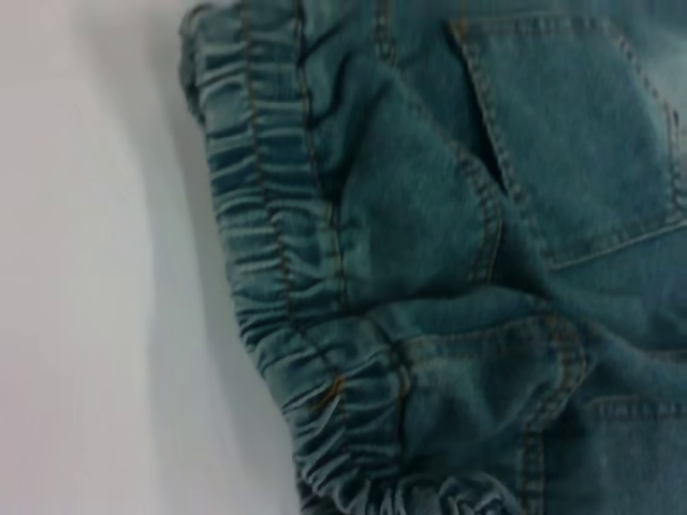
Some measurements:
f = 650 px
* **sensor-to-point <638, 417> distance:** 11.2 in
* **sensor-to-point <503, 362> distance:** 9.6 in
* **sensor-to-point <541, 282> distance:** 10.5 in
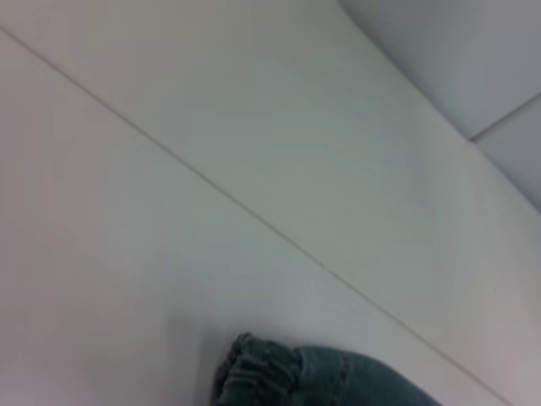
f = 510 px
* **sensor-to-point <68, 63> distance:** 12.6 in
* **sensor-to-point <342, 101> distance:** 23.8 in
* **sensor-to-point <535, 331> distance:** 26.5 in
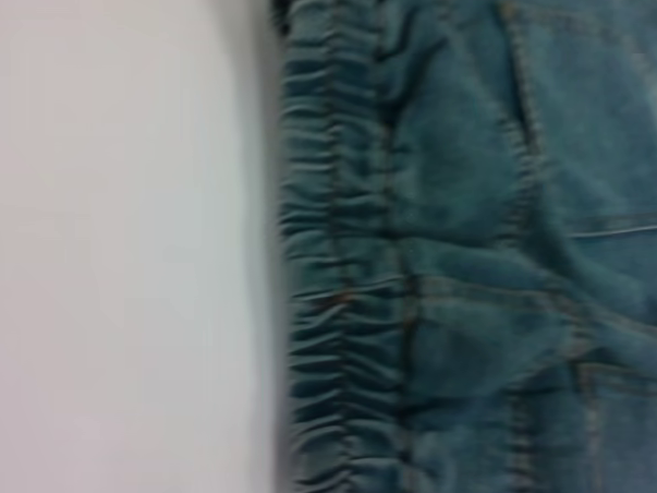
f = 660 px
* **sensor-to-point <149, 136> distance:** 8.4 in
* **sensor-to-point <527, 272> distance:** 10.8 in
* **sensor-to-point <398, 324> distance:** 9.3 in
